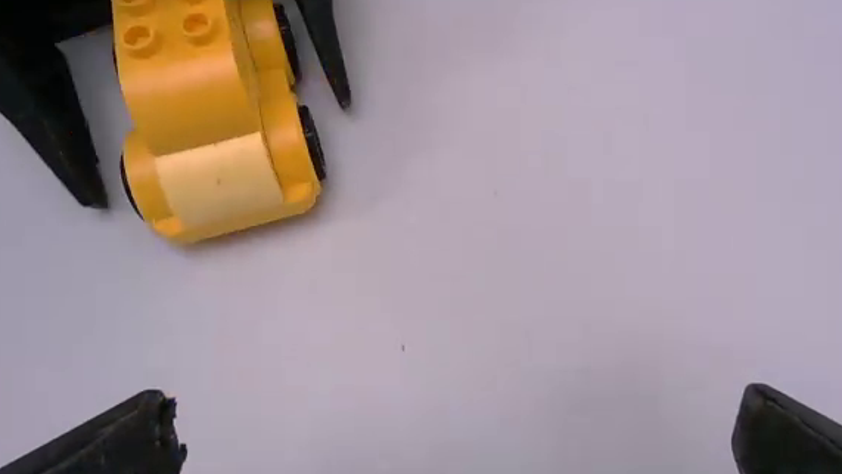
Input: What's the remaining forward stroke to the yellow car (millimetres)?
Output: 88
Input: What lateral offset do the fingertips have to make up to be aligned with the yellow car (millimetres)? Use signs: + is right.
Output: -75
